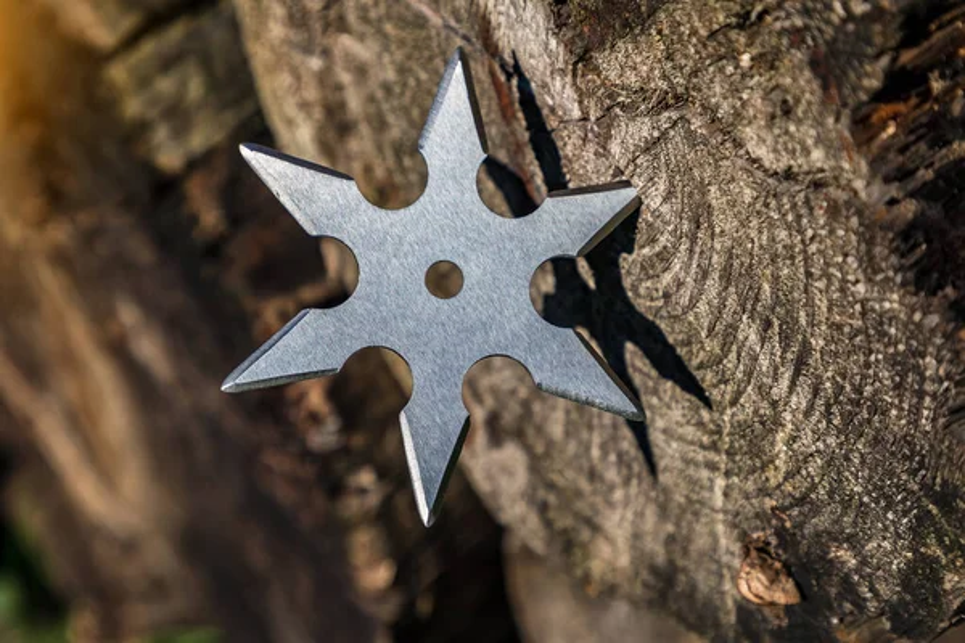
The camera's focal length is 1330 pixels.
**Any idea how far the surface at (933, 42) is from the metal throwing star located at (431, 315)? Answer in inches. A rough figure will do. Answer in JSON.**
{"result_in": 4}

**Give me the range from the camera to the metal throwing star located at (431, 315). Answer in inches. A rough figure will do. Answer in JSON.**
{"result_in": 11}

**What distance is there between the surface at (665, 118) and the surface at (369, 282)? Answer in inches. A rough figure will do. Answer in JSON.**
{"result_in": 3}

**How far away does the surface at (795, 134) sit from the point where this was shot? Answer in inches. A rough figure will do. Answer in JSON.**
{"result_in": 9}

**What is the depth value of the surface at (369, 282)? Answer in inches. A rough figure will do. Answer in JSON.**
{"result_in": 11}

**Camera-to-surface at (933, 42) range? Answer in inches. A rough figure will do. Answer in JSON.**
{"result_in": 9}

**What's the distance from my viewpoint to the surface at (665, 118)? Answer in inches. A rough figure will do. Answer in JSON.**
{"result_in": 10}

